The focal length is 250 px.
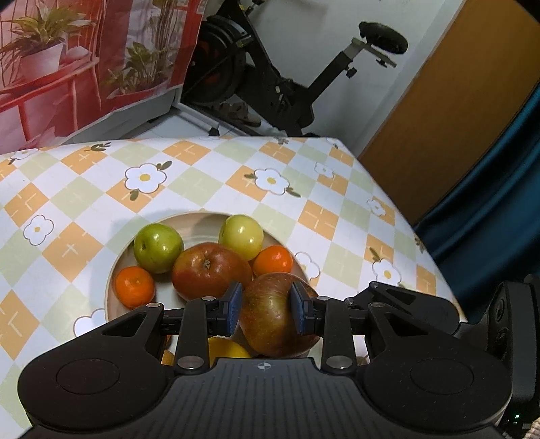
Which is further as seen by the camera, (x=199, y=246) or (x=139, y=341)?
(x=199, y=246)

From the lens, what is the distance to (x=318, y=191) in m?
0.392

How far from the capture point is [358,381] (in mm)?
53

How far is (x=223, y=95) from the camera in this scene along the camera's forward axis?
112.2cm

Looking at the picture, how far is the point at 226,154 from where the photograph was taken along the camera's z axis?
375 millimetres

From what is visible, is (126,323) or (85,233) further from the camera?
(85,233)

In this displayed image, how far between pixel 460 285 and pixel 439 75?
23.08 inches

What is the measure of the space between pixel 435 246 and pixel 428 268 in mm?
475

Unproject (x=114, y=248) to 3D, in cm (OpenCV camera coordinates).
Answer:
(-15.6, 2.1, 22.8)

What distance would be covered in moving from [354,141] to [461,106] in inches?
31.64

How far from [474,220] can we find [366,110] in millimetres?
830

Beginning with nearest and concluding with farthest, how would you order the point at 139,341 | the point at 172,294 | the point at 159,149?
the point at 139,341, the point at 172,294, the point at 159,149

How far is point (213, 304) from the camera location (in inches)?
4.30

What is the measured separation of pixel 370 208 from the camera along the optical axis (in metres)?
0.416

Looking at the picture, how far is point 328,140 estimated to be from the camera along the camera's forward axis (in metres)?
0.531

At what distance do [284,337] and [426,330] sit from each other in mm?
93

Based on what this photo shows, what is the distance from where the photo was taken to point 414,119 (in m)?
0.603

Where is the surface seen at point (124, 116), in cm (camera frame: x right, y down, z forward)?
(-57.7, -45.9, 84.5)

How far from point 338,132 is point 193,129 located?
0.780 meters

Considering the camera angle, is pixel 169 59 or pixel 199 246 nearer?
pixel 199 246

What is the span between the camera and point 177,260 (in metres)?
0.195

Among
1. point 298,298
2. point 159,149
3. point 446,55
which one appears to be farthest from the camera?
point 446,55

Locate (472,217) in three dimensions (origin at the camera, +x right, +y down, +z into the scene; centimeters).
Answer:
(64.6, -3.4, 58.9)
